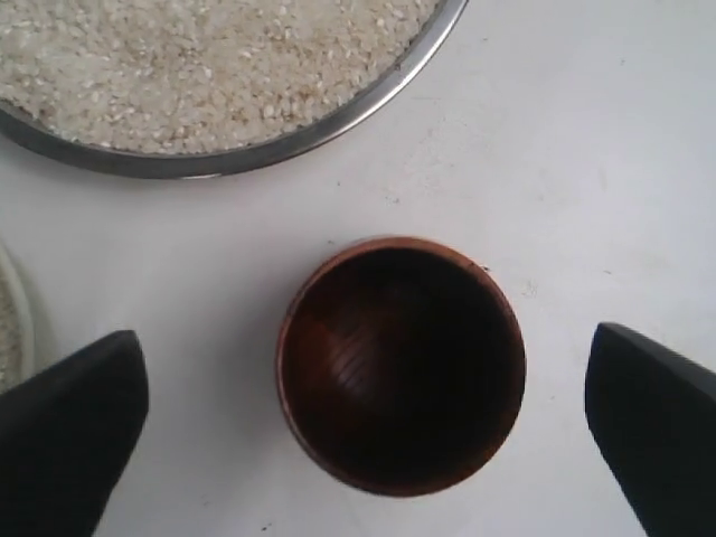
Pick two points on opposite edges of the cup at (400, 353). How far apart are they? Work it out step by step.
Actual span ≈ 6.8 cm
Opposite edges: (400, 237), (400, 497)
Span in pixels = 497 − 237 = 260 px
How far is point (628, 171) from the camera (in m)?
0.23
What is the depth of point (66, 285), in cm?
22.4
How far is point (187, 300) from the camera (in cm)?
22.4
